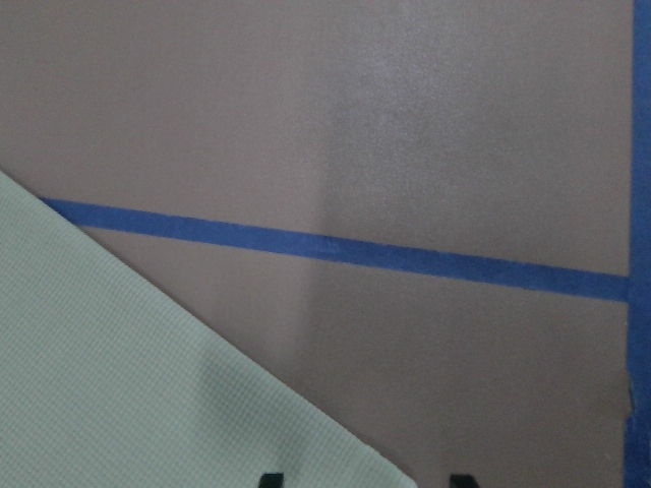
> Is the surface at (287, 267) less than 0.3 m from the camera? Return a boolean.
True
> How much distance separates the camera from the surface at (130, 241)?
Roughly 0.198 m from the viewpoint.
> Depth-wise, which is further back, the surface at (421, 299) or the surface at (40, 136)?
The surface at (40, 136) is the more distant one.
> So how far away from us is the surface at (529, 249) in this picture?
Estimated at 0.183 m.
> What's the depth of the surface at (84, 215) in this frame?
0.202 m, roughly.
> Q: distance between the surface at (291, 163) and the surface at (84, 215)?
Just about 0.092 m.
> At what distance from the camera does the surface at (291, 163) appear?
The camera is 0.200 m from the surface at (291, 163).
